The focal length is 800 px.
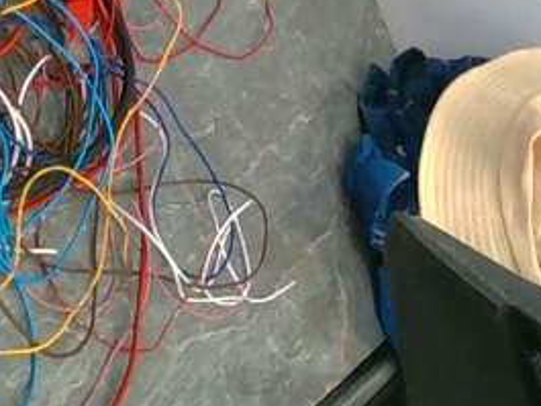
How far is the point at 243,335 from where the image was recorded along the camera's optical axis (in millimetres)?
459

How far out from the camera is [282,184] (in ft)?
1.782

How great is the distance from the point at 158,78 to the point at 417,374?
0.354 meters

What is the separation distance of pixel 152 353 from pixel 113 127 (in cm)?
11.2

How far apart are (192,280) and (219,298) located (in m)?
0.023

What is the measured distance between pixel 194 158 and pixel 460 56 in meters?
0.439

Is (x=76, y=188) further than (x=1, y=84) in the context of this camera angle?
Yes

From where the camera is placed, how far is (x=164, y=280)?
41.4 cm

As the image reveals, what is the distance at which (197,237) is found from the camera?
0.449m

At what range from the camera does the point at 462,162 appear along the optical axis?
617 millimetres

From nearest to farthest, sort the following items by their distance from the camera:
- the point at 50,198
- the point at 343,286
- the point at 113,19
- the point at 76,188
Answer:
the point at 50,198, the point at 76,188, the point at 113,19, the point at 343,286

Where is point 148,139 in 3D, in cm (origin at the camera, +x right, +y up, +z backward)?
(-6.7, 3.5, -43.4)

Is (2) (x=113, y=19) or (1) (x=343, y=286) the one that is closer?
(2) (x=113, y=19)

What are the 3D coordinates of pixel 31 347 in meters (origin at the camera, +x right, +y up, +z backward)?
(-0.101, -0.061, -0.333)

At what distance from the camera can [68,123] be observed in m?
0.376

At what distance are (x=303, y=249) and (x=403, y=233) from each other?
0.400 meters

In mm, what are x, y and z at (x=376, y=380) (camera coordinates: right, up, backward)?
(70, -120, -568)

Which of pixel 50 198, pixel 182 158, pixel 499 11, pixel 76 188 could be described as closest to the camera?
pixel 50 198

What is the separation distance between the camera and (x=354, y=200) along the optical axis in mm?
620

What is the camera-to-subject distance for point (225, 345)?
0.444 m

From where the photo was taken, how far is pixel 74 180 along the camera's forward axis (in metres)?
0.368

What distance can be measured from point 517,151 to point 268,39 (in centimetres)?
20.0
